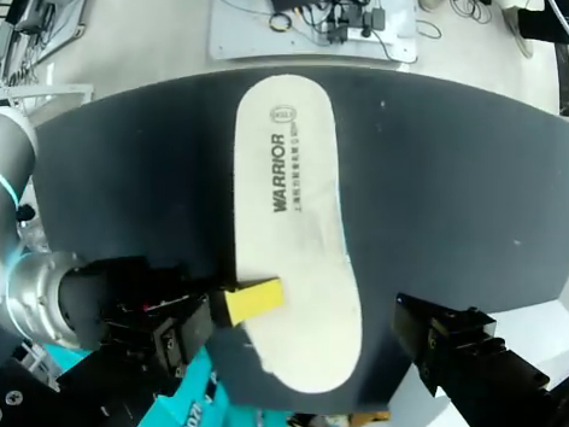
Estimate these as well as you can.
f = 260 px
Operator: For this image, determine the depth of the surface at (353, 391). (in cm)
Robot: 42.0 centimeters
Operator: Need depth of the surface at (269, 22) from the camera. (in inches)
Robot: 29.8 inches
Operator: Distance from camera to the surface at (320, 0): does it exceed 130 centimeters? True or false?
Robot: False
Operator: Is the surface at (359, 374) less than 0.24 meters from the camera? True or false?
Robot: False
